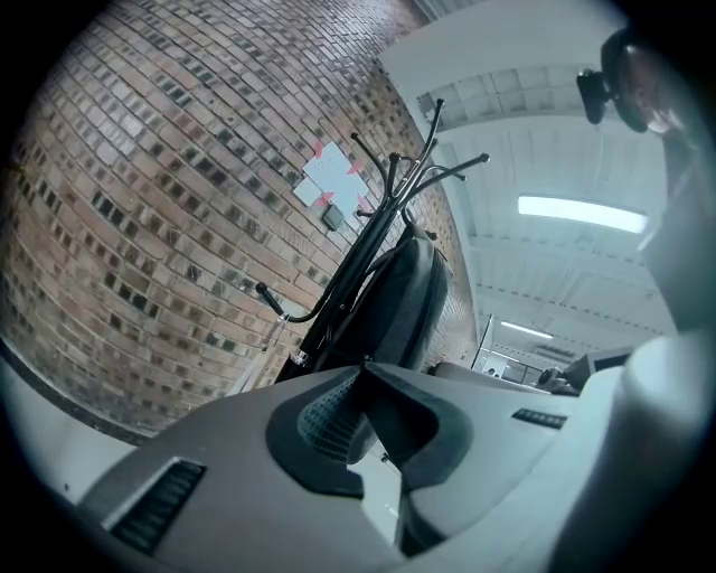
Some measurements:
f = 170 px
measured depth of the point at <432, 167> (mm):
457
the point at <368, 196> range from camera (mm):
817
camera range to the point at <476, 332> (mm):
3525
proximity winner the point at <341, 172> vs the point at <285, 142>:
point at <285, 142>
